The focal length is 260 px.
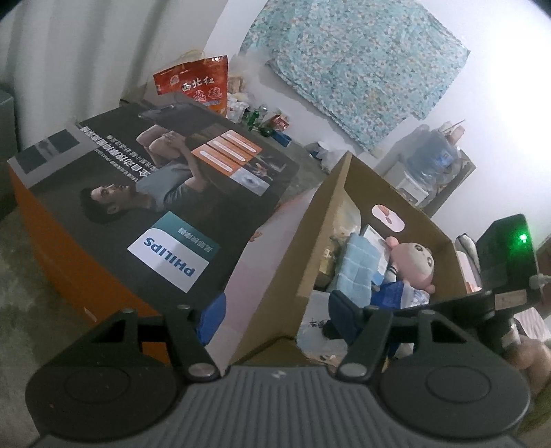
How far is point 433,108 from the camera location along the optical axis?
142.7cm

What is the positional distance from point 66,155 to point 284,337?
0.441 m

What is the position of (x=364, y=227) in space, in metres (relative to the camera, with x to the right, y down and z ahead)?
(0.163, -0.013, 0.471)

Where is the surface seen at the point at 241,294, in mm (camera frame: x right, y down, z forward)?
(-42, 68, 287)

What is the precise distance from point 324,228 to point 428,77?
5.925 feet

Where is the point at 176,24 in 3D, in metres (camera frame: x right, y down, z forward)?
(-0.517, -1.067, 0.900)

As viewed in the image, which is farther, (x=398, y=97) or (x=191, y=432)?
(x=398, y=97)

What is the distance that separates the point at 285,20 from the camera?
4.049ft

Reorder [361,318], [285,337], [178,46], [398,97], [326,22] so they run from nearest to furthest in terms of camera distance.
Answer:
[361,318] < [285,337] < [178,46] < [326,22] < [398,97]

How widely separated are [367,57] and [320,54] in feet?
1.030

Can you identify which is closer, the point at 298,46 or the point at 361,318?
the point at 361,318

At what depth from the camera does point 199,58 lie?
102.2 cm

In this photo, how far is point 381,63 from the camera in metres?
1.322

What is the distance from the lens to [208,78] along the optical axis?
3.672ft

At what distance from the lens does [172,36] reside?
3.091 feet

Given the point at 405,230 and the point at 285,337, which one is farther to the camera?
the point at 405,230

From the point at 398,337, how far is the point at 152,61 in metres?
1.537

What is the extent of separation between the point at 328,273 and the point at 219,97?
127.0 centimetres

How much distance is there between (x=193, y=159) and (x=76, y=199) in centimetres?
23.7

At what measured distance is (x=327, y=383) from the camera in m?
0.056

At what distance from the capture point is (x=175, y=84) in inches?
40.74

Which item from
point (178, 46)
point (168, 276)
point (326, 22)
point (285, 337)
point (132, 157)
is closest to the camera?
point (285, 337)

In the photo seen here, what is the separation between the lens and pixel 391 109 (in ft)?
4.957
